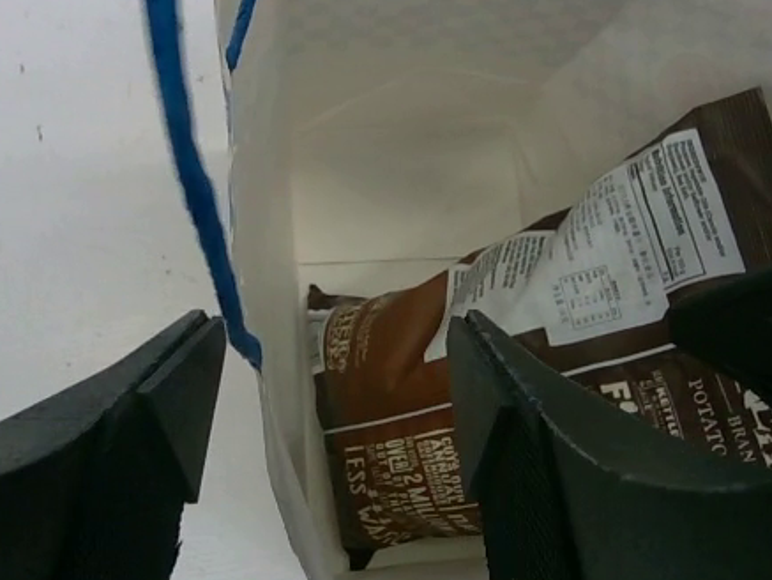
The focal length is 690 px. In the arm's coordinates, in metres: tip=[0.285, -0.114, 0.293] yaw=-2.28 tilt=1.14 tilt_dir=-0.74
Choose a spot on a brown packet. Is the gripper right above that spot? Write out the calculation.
Brown packet: at (695, 211)
Spot straight below the gripper: (312, 416)
Gap right in the image ~ 0.137 m
Gap up in the image ~ 0.066 m
Image right, in the arm's axes = (cos(yaw), sin(yaw)) = (cos(-2.28), sin(-2.28)) = (-0.651, -0.759)
Image up, in the arm's axes = (-sin(yaw), cos(yaw)) = (0.759, -0.651)
Move = gap right * image right + gap up * image up = 0.137 * (-0.651, -0.759) + 0.066 * (0.759, -0.651) = (-0.039, -0.147) m
New position = tip + move = (0.285, -0.114) + (-0.039, -0.147) = (0.246, -0.261) m
Distance to move = sqrt((-0.039)**2 + (-0.147)**2) = 0.152 m
Lined up (within 0.02 m)? 0.152 >= 0.02, so no
